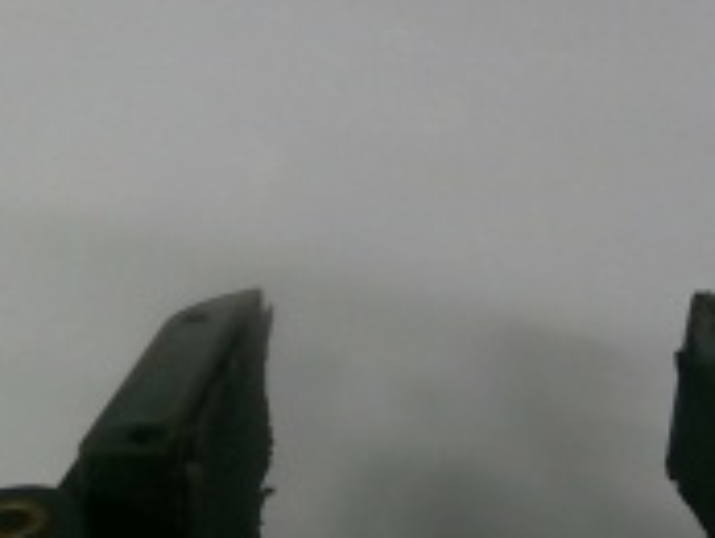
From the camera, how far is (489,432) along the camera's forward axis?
0.448 ft

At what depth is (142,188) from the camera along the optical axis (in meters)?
0.162

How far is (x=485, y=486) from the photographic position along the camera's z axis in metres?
0.132

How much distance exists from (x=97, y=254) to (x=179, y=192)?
0.018 meters

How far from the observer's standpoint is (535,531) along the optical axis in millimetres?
128

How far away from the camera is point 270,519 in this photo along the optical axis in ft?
0.425

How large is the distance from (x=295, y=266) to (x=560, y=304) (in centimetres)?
4.5

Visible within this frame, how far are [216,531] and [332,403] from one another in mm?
62

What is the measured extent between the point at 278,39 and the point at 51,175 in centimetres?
5.2

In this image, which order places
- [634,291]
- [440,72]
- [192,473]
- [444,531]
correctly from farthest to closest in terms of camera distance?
[440,72] > [634,291] > [444,531] > [192,473]

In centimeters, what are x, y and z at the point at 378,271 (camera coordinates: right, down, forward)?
(0.4, 0.1, 15.2)

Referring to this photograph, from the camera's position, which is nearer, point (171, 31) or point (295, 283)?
point (295, 283)

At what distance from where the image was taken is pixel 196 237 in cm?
15.6

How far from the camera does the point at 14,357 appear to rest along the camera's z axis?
14.4 cm

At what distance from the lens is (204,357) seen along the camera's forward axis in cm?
8.5

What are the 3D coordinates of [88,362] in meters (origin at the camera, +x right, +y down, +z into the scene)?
(-0.043, 0.015, 0.144)

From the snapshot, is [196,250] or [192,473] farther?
[196,250]

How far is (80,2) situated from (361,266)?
0.279 feet

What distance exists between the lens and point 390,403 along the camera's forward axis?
0.139m

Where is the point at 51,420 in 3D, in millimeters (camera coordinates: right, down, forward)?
(-47, 23, 138)

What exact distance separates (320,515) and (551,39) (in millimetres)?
106

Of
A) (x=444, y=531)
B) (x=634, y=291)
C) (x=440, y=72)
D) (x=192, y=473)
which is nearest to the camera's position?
(x=192, y=473)

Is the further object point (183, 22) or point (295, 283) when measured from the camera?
point (183, 22)
